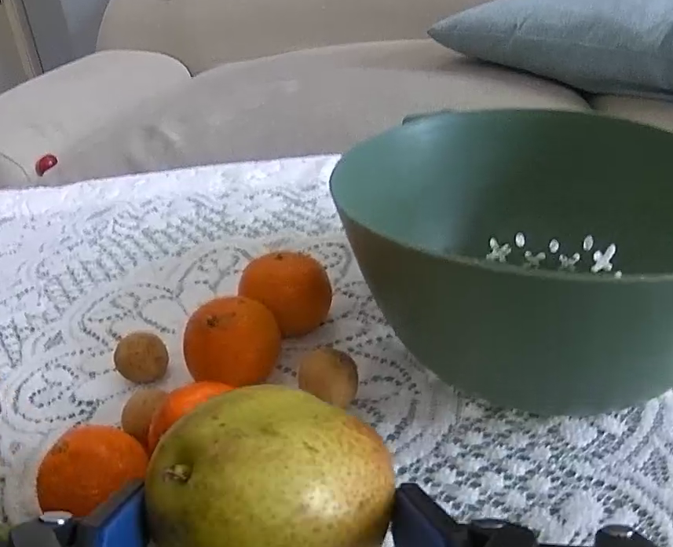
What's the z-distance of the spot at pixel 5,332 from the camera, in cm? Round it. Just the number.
35
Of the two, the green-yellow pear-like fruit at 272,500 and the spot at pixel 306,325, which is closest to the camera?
green-yellow pear-like fruit at 272,500
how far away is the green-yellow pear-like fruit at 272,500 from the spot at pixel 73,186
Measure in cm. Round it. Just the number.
59
